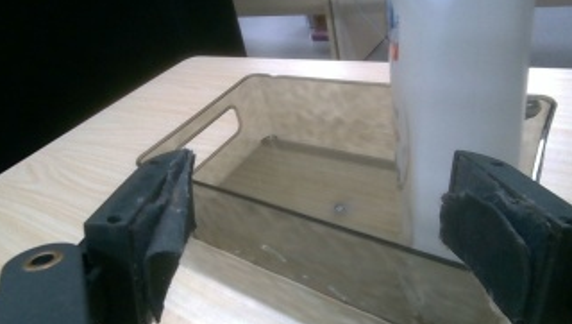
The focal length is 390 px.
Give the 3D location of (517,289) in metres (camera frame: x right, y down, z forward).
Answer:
(0.044, 0.024, 0.074)

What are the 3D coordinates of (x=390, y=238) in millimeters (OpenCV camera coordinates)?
(76, 56, 285)

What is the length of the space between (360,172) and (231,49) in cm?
128.7

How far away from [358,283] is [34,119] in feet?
4.427

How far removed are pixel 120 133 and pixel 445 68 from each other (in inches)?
18.81

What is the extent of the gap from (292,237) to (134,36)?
1482 mm

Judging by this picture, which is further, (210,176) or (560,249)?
(210,176)

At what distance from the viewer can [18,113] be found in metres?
1.198

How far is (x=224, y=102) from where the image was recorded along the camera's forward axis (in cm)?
36.6

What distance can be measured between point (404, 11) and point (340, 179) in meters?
0.225

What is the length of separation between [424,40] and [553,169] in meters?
0.246

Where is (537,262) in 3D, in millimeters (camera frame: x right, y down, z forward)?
(46, 18, 71)

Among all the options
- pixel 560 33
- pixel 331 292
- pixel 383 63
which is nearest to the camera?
pixel 331 292

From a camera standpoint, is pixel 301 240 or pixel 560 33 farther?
pixel 560 33

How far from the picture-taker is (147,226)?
0.238 feet

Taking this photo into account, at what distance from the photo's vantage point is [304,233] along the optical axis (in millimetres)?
220

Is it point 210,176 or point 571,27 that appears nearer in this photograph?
point 210,176

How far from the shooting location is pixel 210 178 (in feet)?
1.203

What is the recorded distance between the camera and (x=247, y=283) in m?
0.280

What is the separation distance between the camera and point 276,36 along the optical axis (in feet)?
8.694

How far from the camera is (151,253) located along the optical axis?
7.2cm

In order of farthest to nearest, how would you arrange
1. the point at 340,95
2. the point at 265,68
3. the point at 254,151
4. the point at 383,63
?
1. the point at 265,68
2. the point at 383,63
3. the point at 254,151
4. the point at 340,95

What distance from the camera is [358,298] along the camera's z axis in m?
0.237
